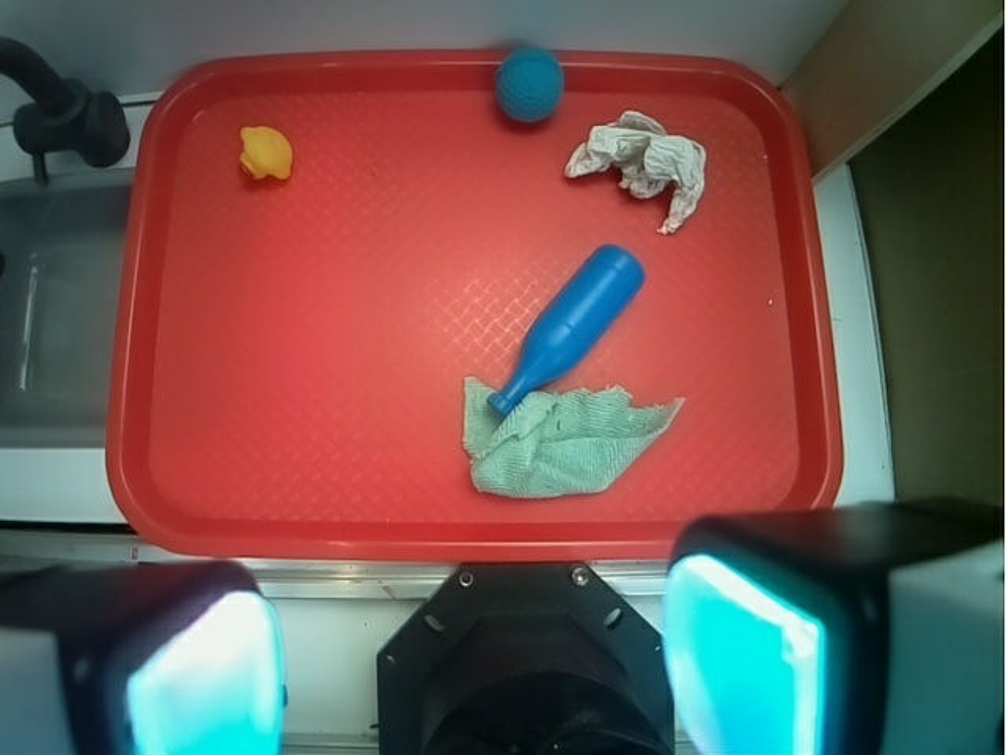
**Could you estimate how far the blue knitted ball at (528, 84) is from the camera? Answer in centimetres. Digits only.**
32.0

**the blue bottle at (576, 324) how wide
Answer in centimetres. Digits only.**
3.5

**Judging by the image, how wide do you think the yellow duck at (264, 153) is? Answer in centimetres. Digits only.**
3.1

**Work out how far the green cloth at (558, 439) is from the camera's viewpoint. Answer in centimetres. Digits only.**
29.8

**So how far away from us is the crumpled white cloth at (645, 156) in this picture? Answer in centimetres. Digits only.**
30.7

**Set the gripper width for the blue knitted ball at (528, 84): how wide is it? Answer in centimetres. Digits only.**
4.4

